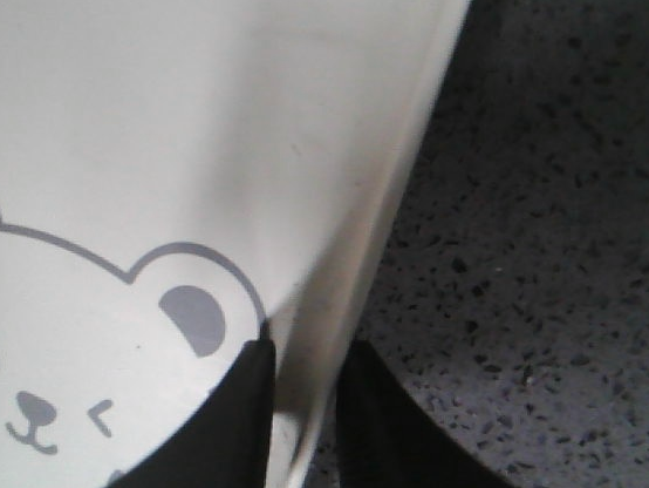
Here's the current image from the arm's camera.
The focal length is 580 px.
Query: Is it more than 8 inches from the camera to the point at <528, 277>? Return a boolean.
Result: false
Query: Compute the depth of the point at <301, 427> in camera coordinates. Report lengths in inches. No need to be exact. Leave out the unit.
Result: 6
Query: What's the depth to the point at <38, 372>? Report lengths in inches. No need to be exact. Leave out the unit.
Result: 6
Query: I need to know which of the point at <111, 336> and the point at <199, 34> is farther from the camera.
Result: point at <111, 336>
